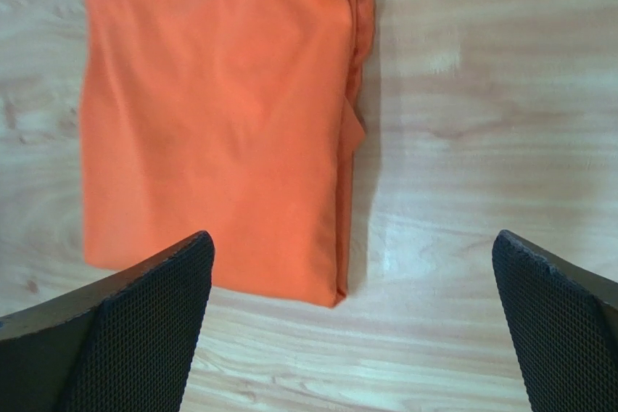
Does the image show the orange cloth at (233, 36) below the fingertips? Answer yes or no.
No.
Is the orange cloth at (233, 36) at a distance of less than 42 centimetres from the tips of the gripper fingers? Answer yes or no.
Yes.
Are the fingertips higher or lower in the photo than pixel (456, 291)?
Higher.
